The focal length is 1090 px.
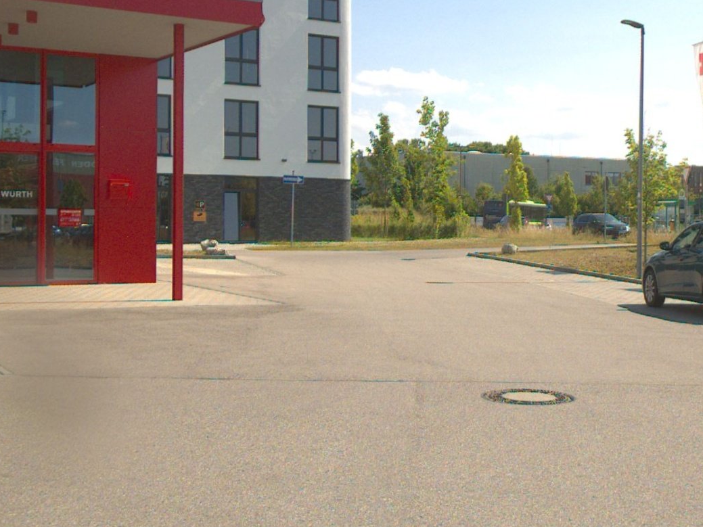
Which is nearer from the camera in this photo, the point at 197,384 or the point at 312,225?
the point at 197,384

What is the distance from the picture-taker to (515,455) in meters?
6.75

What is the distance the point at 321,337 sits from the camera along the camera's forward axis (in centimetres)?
1254

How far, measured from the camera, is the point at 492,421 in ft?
25.9

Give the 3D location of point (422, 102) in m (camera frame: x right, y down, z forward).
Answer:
(3.63, -7.84, 55.48)

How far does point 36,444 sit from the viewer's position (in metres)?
7.24

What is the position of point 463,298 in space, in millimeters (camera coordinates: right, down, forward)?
(1904, 573, 18467)

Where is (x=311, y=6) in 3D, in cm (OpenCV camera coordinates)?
(-187, -1152, 5127)

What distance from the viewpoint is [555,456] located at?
267 inches

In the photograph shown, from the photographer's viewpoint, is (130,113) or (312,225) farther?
(312,225)

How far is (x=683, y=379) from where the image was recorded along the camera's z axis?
32.1ft

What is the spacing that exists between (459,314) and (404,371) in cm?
547

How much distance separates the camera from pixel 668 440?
724 centimetres

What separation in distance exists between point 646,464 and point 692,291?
1058 centimetres

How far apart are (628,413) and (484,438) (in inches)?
60.0

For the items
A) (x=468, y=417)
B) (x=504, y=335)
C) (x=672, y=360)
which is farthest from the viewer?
(x=504, y=335)

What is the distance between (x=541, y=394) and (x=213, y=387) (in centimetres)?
272

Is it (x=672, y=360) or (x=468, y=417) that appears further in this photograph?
(x=672, y=360)

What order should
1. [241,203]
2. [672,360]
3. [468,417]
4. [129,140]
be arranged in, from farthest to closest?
[241,203] → [129,140] → [672,360] → [468,417]

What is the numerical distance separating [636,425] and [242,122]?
4299cm

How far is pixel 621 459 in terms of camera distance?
6732mm

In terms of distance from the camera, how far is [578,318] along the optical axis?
1509cm

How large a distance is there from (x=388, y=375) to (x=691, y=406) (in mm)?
2789
